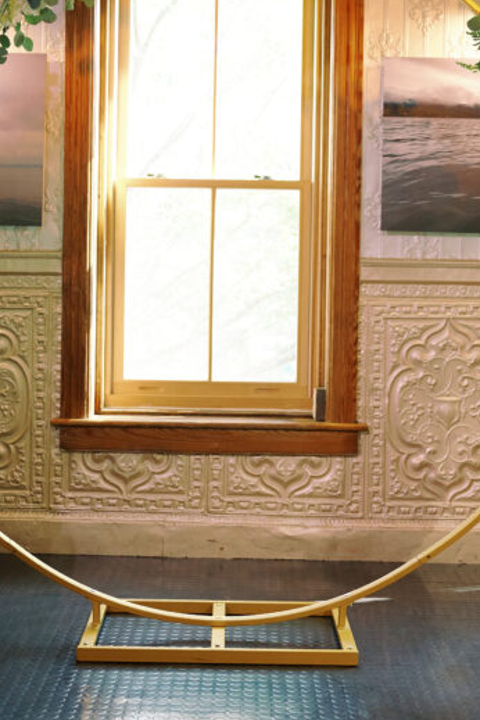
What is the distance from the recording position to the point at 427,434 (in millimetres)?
5172

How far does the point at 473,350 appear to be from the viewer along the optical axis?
5145mm

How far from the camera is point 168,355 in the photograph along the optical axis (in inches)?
211

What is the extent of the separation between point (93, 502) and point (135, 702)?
164cm

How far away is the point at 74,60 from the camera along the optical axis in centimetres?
501

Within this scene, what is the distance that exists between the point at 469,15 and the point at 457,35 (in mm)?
109

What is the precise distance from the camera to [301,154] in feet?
17.2

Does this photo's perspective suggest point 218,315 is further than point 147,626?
Yes

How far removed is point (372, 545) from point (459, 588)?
1.62 feet

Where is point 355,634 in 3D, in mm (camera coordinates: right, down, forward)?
(436, 1026, 4319)

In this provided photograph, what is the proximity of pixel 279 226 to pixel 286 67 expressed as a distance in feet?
2.52

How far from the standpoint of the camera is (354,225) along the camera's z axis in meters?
5.07

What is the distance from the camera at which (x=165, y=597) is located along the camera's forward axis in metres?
4.61

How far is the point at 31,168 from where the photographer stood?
5.07 m

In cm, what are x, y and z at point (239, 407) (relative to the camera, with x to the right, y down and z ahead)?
(0, 22, 535)

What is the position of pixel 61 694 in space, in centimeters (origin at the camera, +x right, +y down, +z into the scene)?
(-58, 108, 374)

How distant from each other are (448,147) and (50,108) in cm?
185

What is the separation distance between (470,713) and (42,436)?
2.41m

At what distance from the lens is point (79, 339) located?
514 cm

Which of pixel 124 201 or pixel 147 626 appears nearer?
pixel 147 626
